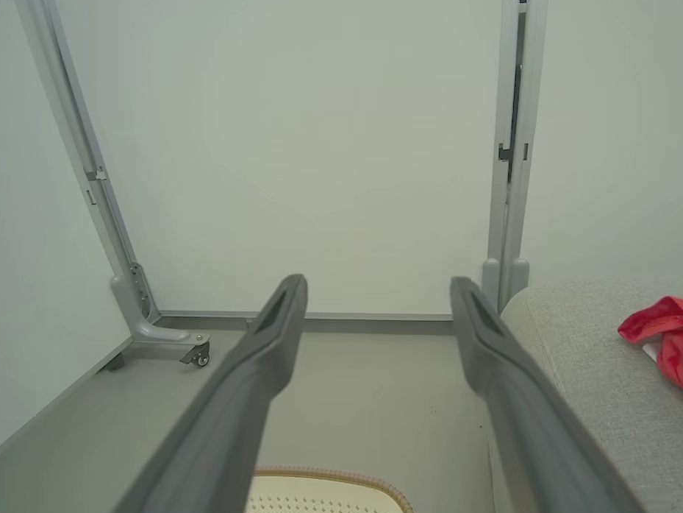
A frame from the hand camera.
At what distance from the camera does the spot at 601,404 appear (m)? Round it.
0.30 meters.
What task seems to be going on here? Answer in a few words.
Possibly picking up the red cloth
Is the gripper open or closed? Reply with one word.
Open
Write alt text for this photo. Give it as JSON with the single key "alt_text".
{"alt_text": "Two gray gripper fingers in front of white panels with metal frames, with a red cloth on a light gray upholstered surface at the right."}
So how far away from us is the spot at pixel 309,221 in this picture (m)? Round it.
0.90 meters.
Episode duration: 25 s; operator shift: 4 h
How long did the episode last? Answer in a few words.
25 seconds
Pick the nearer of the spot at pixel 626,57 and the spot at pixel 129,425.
The spot at pixel 626,57.
